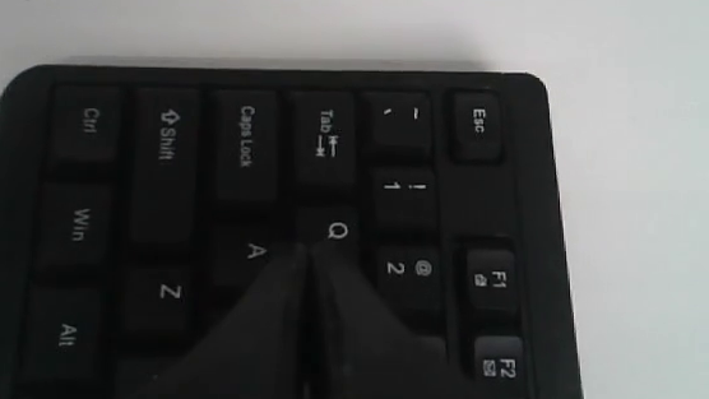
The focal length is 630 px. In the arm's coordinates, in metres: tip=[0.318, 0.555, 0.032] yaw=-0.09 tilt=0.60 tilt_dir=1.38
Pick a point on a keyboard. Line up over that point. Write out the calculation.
Keyboard: pixel (140, 191)
Where the gripper would land: (292, 314)
Offset right in the picture ≈ -0.038 m
Offset up in the picture ≈ 0.028 m
Picture right, in the arm's axes = (cos(yaw), sin(yaw)) = (cos(-0.09), sin(-0.09)) = (0.996, -0.090)
Picture up, in the arm's axes = (-sin(yaw), cos(yaw)) = (0.090, 0.996)
Move = offset right × picture right + offset up × picture up = -0.038 × (0.996, -0.090) + 0.028 × (0.090, 0.996) = (-0.035, 0.031) m
Target = tip + move = (0.318, 0.555) + (-0.035, 0.031) = (0.283, 0.586) m
Distance to move = √((-0.035)² + 0.031²) = 0.047 m
Already lined up (within 0.02 m)? 0.047 ≥ 0.02, so no
